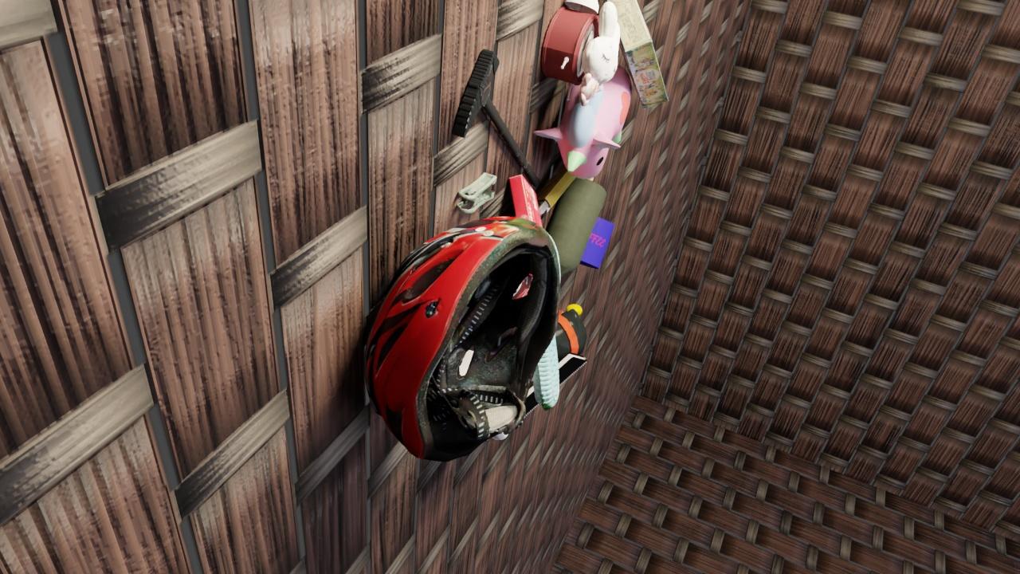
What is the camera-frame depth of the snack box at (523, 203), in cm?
99.7
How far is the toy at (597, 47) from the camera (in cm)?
93.9
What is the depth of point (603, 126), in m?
0.999
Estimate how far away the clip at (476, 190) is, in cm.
86.3
